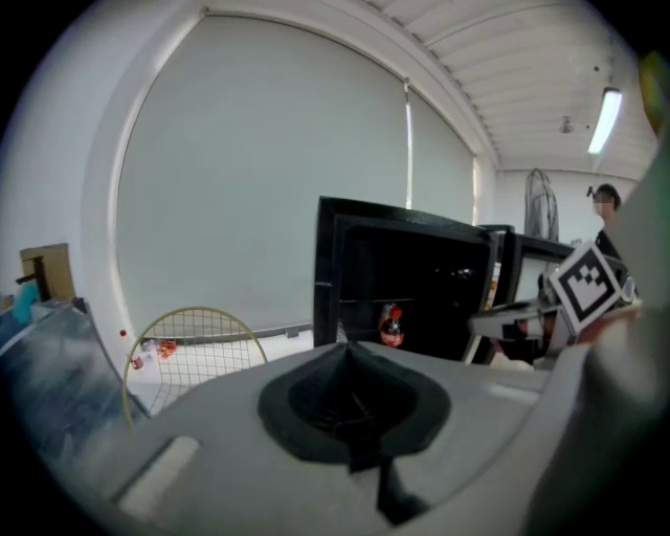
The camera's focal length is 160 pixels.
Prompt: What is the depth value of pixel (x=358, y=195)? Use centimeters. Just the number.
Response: 89.3

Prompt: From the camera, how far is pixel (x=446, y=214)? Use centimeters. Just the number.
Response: 139.5

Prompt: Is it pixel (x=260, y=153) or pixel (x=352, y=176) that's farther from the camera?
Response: pixel (x=352, y=176)

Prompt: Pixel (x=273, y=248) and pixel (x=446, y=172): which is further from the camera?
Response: pixel (x=446, y=172)

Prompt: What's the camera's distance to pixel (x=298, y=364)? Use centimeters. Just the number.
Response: 7.3

